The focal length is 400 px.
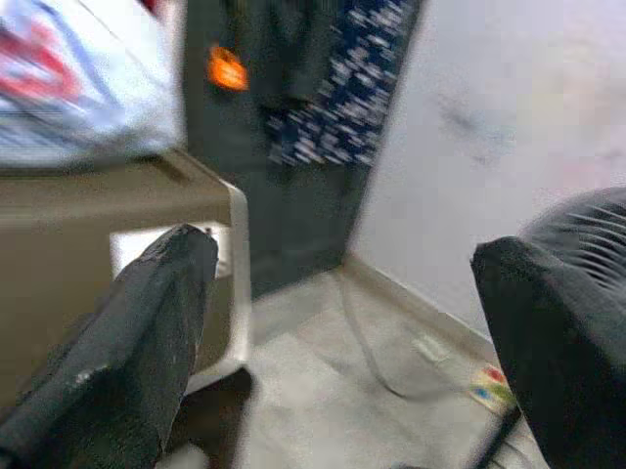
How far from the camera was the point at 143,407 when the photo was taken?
6.5 cm

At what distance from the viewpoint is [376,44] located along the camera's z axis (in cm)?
104.6

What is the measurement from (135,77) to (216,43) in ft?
1.570

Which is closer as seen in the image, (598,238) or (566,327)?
(566,327)

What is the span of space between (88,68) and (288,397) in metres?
0.873

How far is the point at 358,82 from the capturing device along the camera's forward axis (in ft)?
3.552

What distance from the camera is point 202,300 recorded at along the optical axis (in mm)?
93

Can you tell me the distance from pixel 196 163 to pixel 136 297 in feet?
1.259

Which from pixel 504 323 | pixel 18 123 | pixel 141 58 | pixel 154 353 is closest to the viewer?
pixel 154 353

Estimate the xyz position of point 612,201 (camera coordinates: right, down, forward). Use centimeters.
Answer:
(32.8, -3.0, 42.7)

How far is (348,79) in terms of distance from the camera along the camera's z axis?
1.068 metres

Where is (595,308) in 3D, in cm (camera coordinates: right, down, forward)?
(4.7, 1.3, 6.5)

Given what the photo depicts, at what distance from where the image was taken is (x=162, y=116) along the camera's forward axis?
0.471 metres

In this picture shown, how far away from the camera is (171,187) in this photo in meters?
0.372

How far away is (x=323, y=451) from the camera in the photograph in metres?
0.899

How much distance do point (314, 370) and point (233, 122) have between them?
0.702 meters

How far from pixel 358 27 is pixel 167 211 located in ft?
2.804

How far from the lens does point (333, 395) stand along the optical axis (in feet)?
3.438

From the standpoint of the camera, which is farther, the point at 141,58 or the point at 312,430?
the point at 312,430

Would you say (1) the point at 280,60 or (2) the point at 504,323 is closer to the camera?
(2) the point at 504,323

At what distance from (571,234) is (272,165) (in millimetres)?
784

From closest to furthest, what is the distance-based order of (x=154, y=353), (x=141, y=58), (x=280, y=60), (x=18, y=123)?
(x=154, y=353)
(x=18, y=123)
(x=141, y=58)
(x=280, y=60)

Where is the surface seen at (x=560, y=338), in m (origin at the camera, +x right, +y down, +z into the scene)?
(0.043, 0.019, 0.068)
